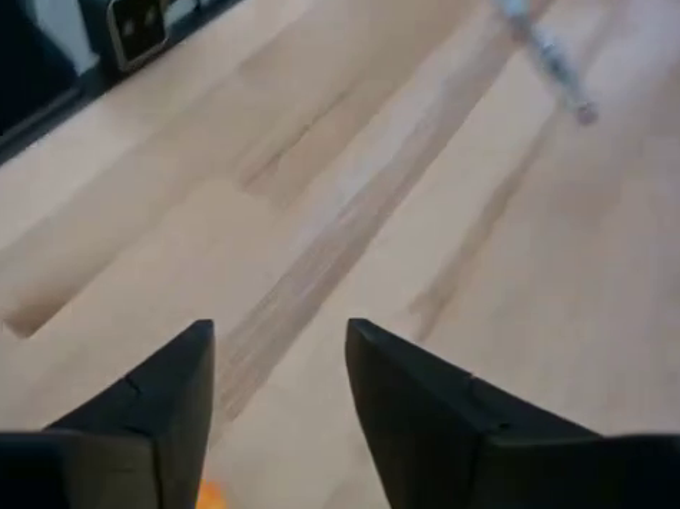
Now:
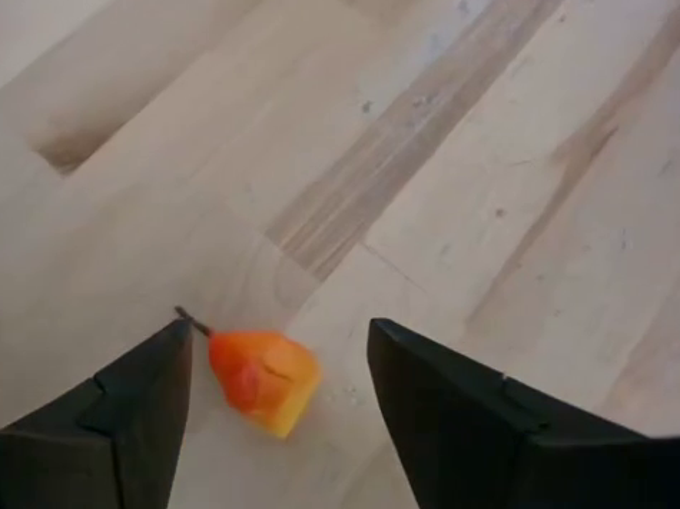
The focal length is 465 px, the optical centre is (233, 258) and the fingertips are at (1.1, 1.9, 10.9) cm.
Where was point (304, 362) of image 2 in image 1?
[210, 495]
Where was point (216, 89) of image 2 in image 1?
[151, 264]
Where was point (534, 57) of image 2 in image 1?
[390, 236]
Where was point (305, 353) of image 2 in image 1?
[212, 489]
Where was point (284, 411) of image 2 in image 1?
out of view
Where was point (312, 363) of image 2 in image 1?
[216, 495]
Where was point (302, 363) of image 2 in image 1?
[209, 496]
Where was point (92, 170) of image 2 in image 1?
[47, 334]
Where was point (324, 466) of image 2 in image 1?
out of view
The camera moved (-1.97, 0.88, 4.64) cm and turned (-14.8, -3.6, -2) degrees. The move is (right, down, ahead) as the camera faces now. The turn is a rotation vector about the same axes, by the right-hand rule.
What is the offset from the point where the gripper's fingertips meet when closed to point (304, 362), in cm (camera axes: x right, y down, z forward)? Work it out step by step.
Match in image 1: (210, 495)
Lens distortion: small
Corrected for the turn = (210, 495) rotated by (14.8, 3.6, 2) degrees = (235, 358)
Shift in x = 235 - 304 = -69 px
Pixels from centre = 235 - 233 = 2 px
Depth = (focal length * move right - pixels from centre * move ahead) / shift = (465 * (-1.97) - 2 * 4.64) / (-69) = (-916.05 - 9.28) / (-69) = -925.33 / (-69) = 13.4 cm
Right of the camera = (x - centre x) * depth / focal length = (304 - 233) * 13.4 / 465 = 2.0 cm
Down from the camera = (y - centre y) * depth / focal length = (362 - 258) * 13.4 / 465 = 3.0 cm
Offset = (right, down, depth) - fingertips = (2.0, 3.0, 13.4) - (1.1, 1.9, 10.9) = (0.9, 1.1, 2.5) cm
Would the fingertips close on that exact spot? no
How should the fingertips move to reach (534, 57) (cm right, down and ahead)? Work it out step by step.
Match in image 1: (390, 236)
Lens distortion: small
Corrected for the turn = (390, 236) rotated by (14.8, 3.6, 2) degrees = (435, 116)
Shift in x = 435 - 534 = -99 px
Pixels from centre = 435 - 233 = 202 px
Depth = (focal length * move right - pixels from centre * move ahead) / shift = (465 * (-1.97) - 202 * 4.64) / (-99) = (-916.05 - 937.28) / (-99) = -1853.33 / (-99) = 18.7 cm
Right of the camera ~ 12.3 cm
Down from the camera ~ -8.2 cm
Offset = (right, down, depth) - fingertips = (12.3, -8.2, 18.7) - (1.1, 1.9, 10.9) = (11.2, -10.1, 7.8) cm
Would the fingertips close on that exact spot? no
